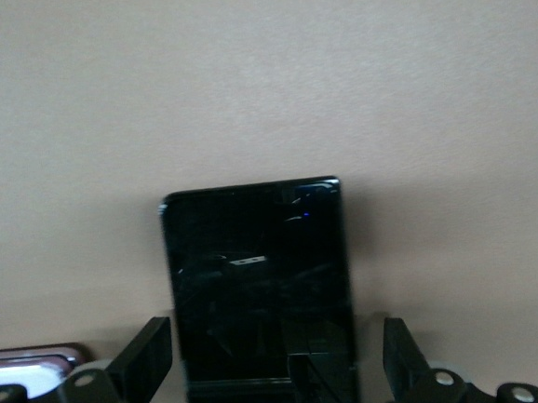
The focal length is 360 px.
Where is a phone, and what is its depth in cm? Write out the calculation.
Pixel: (257, 260)
Edge pixels: (175, 309), (349, 292)
Size in pixels = √((349 - 175)² + (309 - 292)²) = 175 px
Physical size ≈ 6.6 cm
Distance = focal length · physical size / size in pixels = 360 · 6.6 / 175 = 13.6 cm
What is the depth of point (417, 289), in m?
0.15
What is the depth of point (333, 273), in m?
0.13
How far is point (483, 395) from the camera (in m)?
0.10
